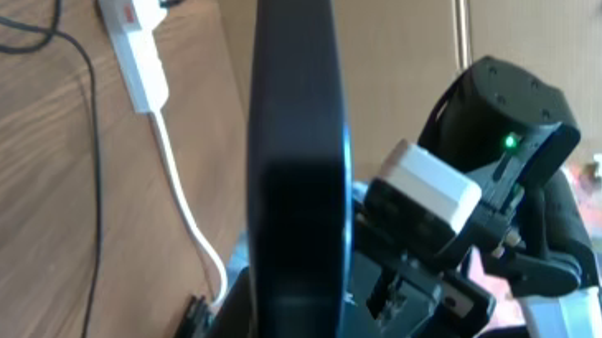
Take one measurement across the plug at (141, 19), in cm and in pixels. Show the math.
True size ≈ 6.6 cm
Edge pixels: (108, 30), (165, 13)
Size in pixels = √((165 − 108)² + (30 − 13)²) = 59 px
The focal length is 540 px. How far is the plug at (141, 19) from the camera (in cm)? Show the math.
Distance = focal length × true size / size in pixels = 540 × 6.6 / 59 = 60.4 cm
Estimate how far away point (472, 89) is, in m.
0.296
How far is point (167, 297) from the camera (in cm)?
68.1
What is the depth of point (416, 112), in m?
1.035
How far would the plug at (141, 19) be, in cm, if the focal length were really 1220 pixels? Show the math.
Distance = focal length × true size / size in pixels = 1220 × 6.6 / 59 = 136.5 cm
